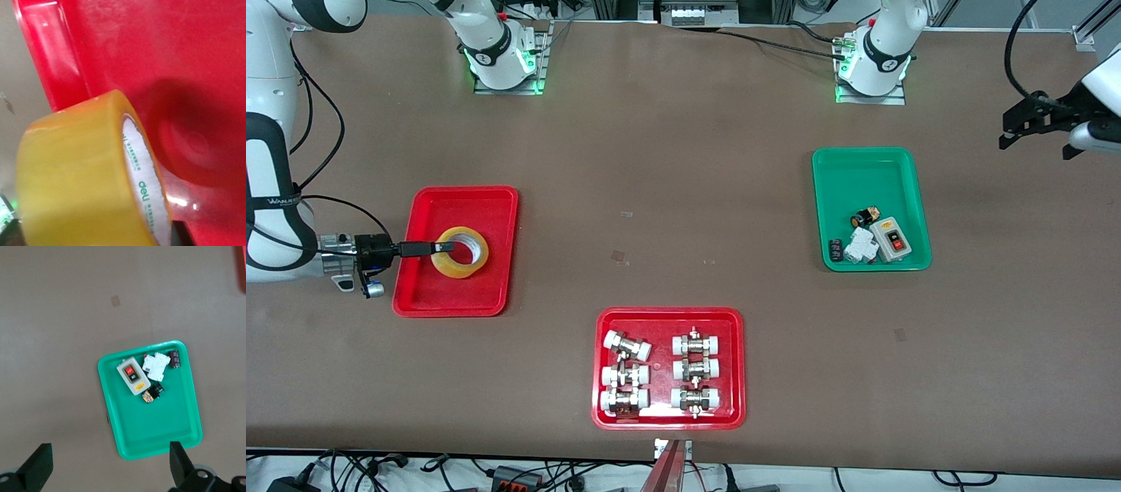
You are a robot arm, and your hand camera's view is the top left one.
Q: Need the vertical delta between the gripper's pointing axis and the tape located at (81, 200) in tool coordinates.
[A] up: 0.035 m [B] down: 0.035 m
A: [A] up: 0.035 m
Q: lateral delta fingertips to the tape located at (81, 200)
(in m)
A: Left: 0.005 m.
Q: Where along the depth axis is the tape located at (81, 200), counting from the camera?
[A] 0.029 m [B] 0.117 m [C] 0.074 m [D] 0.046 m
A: [B] 0.117 m
